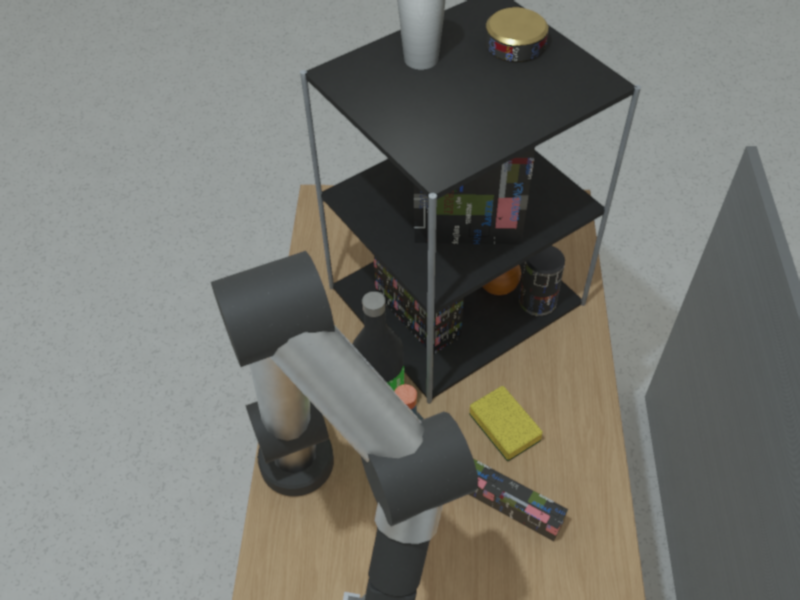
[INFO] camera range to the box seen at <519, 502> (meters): 1.22
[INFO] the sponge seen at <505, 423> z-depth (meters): 1.32
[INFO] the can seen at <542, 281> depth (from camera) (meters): 1.39
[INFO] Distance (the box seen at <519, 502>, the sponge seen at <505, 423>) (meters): 0.14
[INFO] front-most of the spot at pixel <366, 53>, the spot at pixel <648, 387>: spot at pixel <366, 53>
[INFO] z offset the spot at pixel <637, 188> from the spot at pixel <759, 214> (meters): 1.28
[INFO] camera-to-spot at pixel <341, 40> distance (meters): 3.32
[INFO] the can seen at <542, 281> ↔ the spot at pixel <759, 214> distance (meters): 0.44
